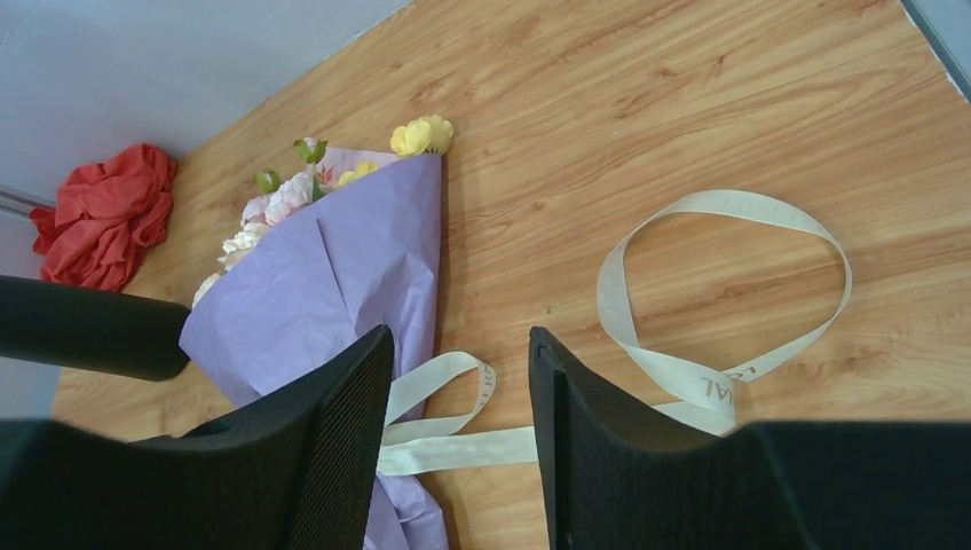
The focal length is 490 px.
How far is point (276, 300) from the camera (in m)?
0.38
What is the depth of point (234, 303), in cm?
39.8
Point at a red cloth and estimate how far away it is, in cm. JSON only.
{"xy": [102, 226], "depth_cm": 70.0}
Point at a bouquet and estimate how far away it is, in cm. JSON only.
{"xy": [329, 274], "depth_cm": 37.5}
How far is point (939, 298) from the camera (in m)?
0.25
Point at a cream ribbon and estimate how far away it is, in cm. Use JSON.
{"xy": [423, 447], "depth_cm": 33.0}
